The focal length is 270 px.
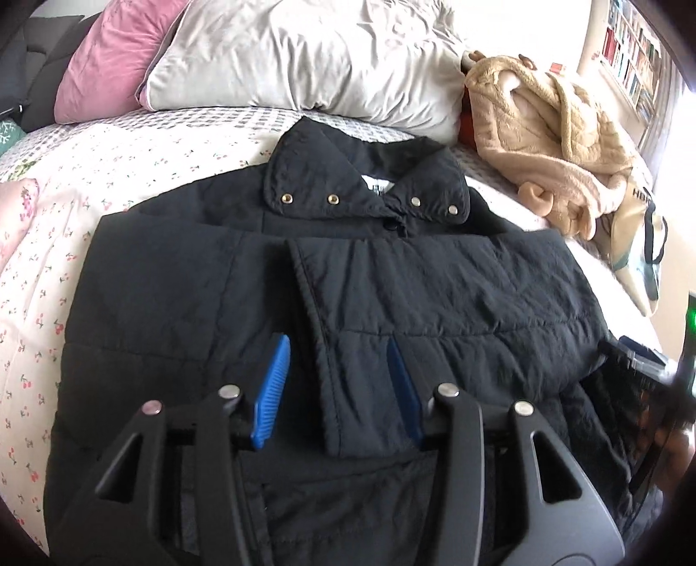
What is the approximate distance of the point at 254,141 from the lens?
0.306 meters

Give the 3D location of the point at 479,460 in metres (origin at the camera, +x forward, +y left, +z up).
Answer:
(0.048, -0.035, -0.045)

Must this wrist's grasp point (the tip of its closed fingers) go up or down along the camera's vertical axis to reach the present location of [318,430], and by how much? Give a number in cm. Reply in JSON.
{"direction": "down", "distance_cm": 5.4}

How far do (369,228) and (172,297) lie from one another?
0.190 metres

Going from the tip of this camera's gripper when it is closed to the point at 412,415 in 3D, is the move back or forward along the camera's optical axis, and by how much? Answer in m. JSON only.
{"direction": "back", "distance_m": 0.055}

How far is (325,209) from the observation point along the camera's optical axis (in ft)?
0.843

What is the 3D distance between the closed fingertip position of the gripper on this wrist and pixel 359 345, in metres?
0.038

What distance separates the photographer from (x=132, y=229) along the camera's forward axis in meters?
0.193

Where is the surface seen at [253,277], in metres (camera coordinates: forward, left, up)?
(0.203, 0.067, 0.000)

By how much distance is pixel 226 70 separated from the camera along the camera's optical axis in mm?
376

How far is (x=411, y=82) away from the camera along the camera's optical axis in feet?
1.572

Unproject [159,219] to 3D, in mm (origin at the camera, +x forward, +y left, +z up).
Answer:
(210, 171, 56)

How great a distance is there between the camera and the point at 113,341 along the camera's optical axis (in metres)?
0.130

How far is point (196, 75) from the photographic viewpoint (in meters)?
0.363

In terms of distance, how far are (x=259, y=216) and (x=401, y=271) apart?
139 millimetres

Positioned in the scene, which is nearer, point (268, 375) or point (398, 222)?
point (268, 375)

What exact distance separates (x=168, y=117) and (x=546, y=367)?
67.9 centimetres

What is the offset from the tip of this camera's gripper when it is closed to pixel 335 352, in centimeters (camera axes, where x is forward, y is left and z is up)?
(2.9, 0.2, -1.1)

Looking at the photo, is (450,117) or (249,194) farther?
(450,117)

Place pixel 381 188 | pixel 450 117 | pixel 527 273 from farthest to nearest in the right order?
pixel 450 117 → pixel 381 188 → pixel 527 273

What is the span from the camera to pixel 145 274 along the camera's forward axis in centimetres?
17.3

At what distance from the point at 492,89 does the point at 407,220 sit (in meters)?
0.464

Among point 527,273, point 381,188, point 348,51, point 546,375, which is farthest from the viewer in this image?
point 348,51

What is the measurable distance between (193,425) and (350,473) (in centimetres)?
10.4

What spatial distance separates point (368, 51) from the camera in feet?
1.403

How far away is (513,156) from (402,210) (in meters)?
0.363

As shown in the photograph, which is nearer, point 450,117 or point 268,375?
point 268,375
